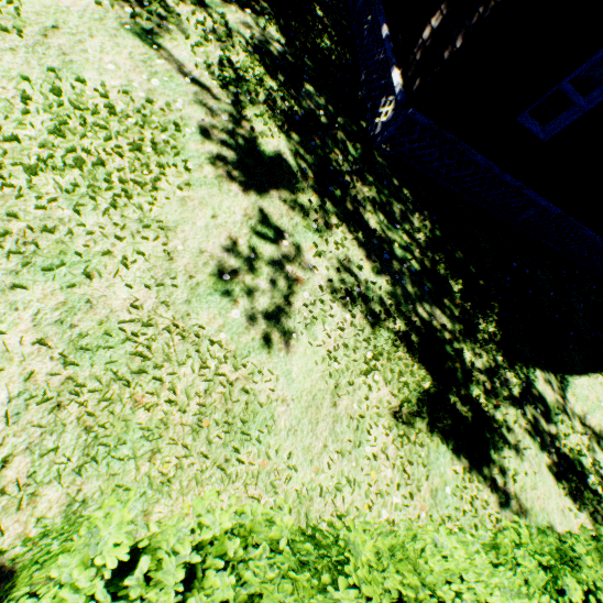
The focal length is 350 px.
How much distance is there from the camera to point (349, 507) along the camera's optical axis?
3.78m

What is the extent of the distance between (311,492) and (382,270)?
3595mm

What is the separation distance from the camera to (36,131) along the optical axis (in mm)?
3716

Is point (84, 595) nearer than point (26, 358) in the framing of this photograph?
Yes

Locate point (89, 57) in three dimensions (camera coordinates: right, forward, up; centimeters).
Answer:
(-269, 449, 309)

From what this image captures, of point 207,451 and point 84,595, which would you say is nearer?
point 84,595

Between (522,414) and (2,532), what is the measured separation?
722 cm

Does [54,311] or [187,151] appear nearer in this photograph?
[54,311]

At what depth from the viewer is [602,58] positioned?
13457 millimetres

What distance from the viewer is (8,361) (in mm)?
2802

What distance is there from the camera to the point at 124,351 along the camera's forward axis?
10.8ft

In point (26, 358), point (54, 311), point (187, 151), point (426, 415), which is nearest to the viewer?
point (26, 358)

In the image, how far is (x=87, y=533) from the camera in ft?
4.77

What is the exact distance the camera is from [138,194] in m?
4.02

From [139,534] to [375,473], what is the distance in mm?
2590

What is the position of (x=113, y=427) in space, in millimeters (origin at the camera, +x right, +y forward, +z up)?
(-1597, 2989, -1072)

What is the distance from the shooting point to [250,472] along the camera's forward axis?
135 inches

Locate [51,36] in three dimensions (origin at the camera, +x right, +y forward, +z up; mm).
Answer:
(-3049, 4309, 3223)

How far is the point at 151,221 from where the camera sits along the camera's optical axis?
3990 millimetres

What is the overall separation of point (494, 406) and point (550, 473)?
1.60 meters

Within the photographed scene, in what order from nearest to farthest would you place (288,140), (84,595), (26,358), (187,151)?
(84,595) < (26,358) < (187,151) < (288,140)

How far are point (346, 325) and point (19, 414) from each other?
362cm

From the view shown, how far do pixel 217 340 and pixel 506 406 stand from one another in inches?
209
